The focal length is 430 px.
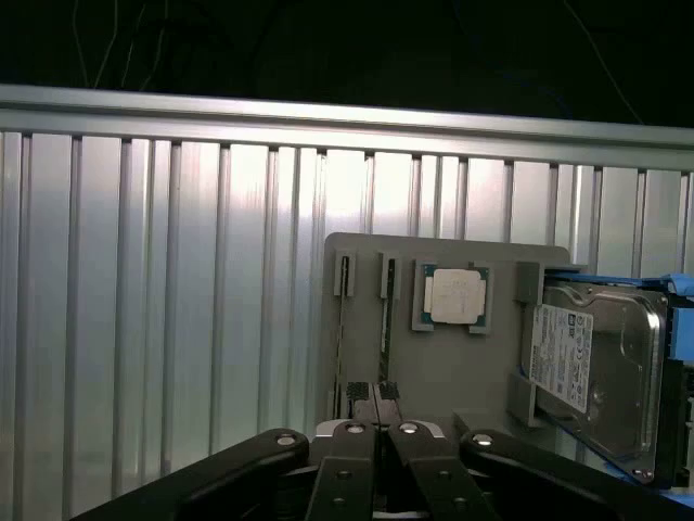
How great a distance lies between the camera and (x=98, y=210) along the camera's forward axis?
34.9cm

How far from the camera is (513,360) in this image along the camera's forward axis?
0.354m

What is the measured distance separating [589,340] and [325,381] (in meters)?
0.193

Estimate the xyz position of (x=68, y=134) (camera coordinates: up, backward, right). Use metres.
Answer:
(0.109, -0.349, -0.229)

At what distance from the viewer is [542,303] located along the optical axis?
32.0cm

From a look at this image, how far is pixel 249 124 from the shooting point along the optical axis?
353 millimetres

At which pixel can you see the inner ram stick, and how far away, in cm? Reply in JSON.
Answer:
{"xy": [385, 319], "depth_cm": 34.6}

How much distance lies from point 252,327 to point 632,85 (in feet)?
4.057

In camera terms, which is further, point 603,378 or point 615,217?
point 615,217

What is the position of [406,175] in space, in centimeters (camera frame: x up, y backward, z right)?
(7.6, -36.0, 5.1)

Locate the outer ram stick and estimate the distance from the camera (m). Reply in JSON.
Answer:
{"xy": [341, 332], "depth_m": 0.344}

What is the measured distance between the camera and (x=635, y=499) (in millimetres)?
77

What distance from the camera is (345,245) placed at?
0.347 metres

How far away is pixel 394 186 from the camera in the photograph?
36.0cm

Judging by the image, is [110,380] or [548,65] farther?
[548,65]

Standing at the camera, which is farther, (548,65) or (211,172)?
(548,65)

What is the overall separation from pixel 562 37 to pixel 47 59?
4.324 feet

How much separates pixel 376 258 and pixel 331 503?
27.6cm

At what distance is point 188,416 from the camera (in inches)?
13.97
